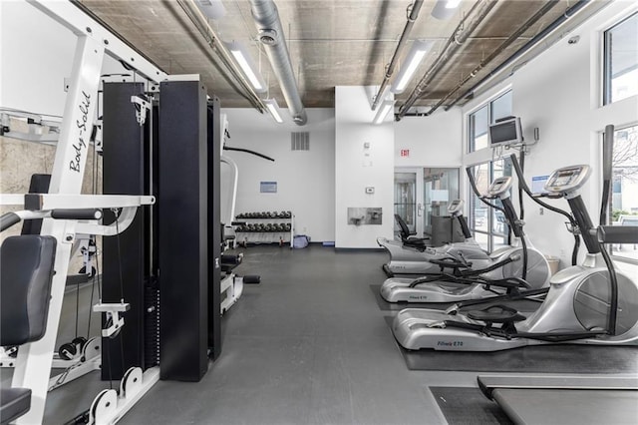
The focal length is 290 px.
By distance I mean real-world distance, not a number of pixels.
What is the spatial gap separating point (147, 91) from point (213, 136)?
1.98 feet

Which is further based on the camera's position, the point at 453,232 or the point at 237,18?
the point at 453,232

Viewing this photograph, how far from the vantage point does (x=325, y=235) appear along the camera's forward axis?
342 inches

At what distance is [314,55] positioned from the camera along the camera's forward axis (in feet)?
18.3

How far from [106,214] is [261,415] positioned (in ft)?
6.04

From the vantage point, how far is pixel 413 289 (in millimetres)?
3871

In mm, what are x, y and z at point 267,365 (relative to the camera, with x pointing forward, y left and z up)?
(2416, 431, -1285)

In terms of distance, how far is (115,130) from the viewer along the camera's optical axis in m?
2.14

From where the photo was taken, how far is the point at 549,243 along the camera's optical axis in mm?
4781

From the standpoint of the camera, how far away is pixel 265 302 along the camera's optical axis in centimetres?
387

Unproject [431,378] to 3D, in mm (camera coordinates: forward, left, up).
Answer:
(2240, -873, -1293)

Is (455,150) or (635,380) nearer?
(635,380)

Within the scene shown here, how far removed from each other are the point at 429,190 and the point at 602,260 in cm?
544

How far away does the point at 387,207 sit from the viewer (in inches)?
287

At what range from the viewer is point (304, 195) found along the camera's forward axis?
8695mm

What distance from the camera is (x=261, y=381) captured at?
2.21m

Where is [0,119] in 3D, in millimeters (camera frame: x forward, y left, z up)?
(2654, 2939, 860)

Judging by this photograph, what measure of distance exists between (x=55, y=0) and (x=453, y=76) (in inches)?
274

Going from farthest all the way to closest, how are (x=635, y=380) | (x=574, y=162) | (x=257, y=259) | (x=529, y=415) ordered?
(x=257, y=259) > (x=574, y=162) > (x=635, y=380) > (x=529, y=415)

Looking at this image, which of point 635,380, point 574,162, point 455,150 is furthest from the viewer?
point 455,150

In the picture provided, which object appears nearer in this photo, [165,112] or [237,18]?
[165,112]

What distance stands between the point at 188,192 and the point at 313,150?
6769 millimetres

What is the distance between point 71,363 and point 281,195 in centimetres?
672
